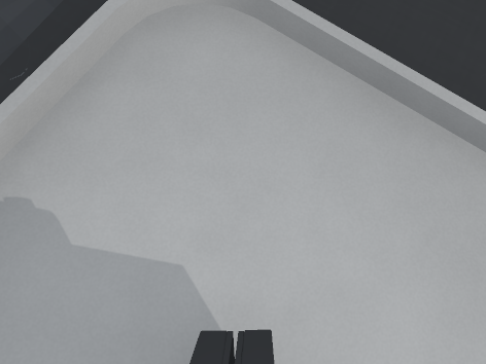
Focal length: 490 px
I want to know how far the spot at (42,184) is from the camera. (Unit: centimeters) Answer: 12.8 cm
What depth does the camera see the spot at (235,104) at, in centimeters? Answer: 13.8 cm
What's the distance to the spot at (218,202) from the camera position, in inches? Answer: 5.1 in
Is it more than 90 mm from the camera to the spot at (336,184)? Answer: Yes
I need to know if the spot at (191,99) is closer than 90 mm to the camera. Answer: No
